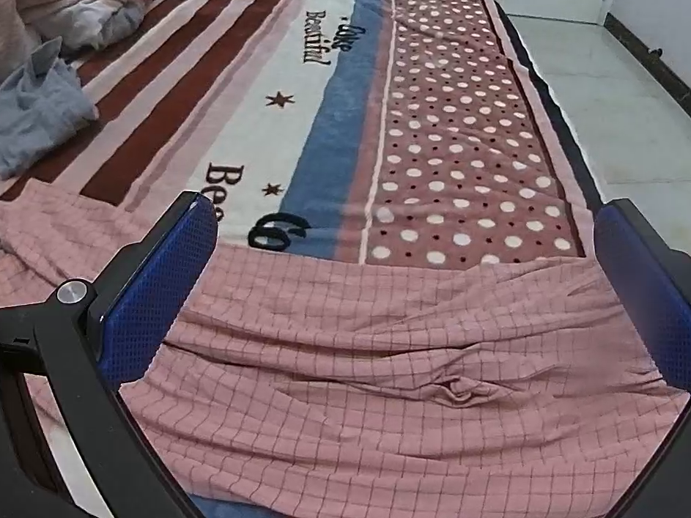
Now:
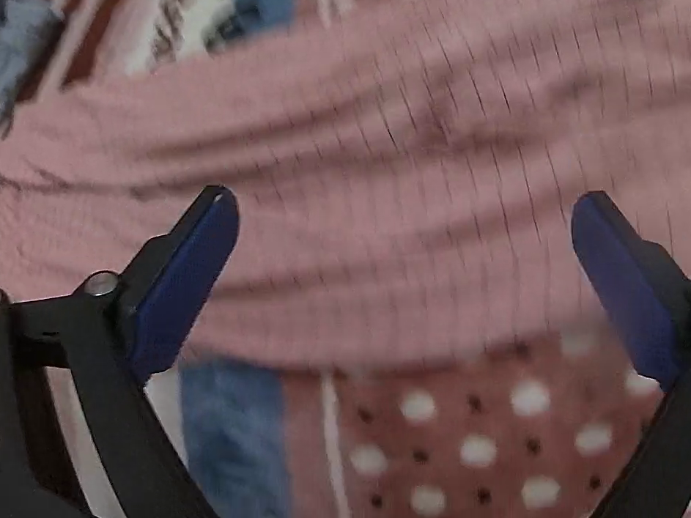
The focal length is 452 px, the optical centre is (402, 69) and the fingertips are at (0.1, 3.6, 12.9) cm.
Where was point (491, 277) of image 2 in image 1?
[467, 485]
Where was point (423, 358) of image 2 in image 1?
out of view
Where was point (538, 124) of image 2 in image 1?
[517, 395]
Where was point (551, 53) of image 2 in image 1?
[537, 349]
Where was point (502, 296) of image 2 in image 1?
[474, 498]
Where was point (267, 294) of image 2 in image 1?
[289, 464]
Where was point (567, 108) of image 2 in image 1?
[539, 387]
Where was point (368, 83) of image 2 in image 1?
[399, 338]
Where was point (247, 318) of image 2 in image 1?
[269, 476]
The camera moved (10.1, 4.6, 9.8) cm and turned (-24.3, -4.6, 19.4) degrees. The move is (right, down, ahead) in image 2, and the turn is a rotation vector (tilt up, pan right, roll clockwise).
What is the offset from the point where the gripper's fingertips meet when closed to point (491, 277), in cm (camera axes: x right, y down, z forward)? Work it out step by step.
In image 1: (467, 485)
Lens distortion: too large to triangulate
Depth by eye ~ 20.8 cm
Right of the camera ~ 4.5 cm
Down from the camera ~ 10.5 cm
Offset = (right, down, depth) - fingertips = (4.5, 10.5, 20.8) - (0.1, 3.6, 12.9) = (4.4, 6.9, 7.9) cm
Would closing now pinch that exact spot? no
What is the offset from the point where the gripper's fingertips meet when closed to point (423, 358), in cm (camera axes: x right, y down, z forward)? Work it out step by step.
In image 1: out of view, so can't triangulate
Depth by eye ~ 19.7 cm
Right of the camera ~ 1.1 cm
Down from the camera ~ 14.8 cm
Offset = (right, down, depth) - fingertips = (1.1, 14.8, 19.7) - (0.1, 3.6, 12.9) = (1.0, 11.2, 6.8) cm
Would closing now pinch that exact spot? no
